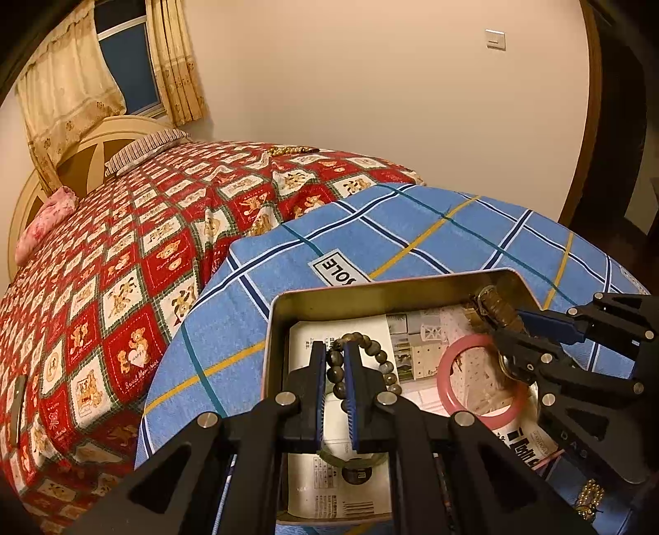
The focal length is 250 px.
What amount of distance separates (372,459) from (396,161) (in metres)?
1.436

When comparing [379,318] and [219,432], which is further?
[379,318]

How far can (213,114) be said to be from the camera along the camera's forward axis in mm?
1608

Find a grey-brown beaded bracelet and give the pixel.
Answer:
(383, 362)

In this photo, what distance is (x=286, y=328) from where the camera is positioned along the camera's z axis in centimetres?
19.3

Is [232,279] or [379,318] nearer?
[379,318]

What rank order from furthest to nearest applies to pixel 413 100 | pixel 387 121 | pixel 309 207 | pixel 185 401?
pixel 387 121, pixel 413 100, pixel 309 207, pixel 185 401

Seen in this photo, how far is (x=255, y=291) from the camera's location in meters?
0.223

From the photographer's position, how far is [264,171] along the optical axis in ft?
1.513

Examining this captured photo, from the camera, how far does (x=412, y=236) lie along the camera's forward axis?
26.5 cm

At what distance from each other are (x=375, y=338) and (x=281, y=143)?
2.044 m

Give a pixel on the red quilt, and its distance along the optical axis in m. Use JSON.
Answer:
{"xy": [123, 288], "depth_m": 0.266}

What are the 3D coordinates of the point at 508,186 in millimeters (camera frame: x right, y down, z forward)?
(831, -456, 914)

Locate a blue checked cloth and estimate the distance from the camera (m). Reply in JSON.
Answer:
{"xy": [412, 230], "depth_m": 0.270}

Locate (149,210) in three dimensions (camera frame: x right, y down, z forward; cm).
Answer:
(-44.7, -17.9, 48.4)

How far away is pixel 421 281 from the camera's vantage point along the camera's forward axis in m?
0.175

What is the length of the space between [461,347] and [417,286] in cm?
6.1

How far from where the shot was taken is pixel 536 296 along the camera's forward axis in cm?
19.4

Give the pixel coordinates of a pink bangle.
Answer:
(481, 384)

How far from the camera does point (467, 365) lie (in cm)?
16.5

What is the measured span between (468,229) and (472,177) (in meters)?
1.033

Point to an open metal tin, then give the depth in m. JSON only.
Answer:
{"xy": [370, 287], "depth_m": 0.176}
